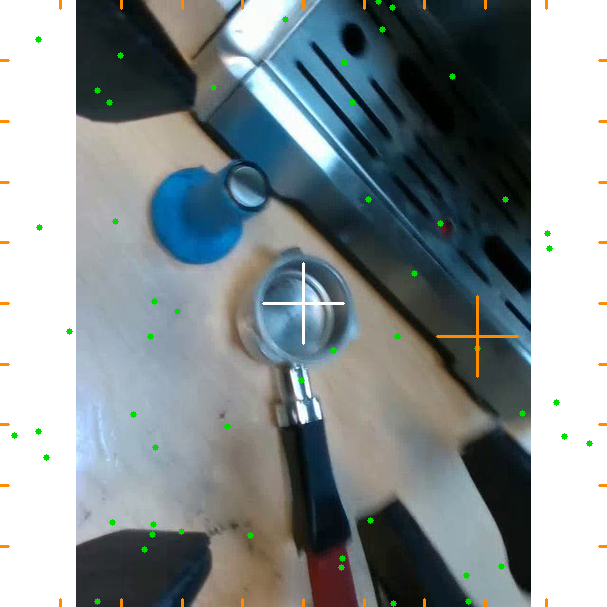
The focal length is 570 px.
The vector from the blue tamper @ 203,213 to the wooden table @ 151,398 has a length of 99 millimeters.
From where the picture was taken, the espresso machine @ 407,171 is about 324 millimeters away.
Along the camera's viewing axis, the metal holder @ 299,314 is 322 millimeters out.
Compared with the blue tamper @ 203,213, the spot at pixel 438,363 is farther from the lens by 128 millimeters.
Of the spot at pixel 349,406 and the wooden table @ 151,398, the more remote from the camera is the spot at pixel 349,406.
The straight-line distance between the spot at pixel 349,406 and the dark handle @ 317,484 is 63 millimeters.
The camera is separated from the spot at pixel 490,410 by 418 millimeters.
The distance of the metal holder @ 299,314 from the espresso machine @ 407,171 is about 101 millimeters.
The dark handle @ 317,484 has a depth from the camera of 312 millimeters.
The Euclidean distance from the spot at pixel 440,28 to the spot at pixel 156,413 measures 275 millimeters.
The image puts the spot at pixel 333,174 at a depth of 301 millimeters.
